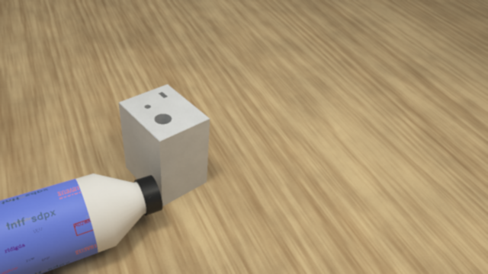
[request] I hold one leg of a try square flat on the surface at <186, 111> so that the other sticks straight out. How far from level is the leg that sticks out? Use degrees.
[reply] 90
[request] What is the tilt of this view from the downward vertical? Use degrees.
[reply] 50
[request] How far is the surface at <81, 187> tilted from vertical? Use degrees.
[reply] 86
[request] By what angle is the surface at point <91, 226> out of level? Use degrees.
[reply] 58
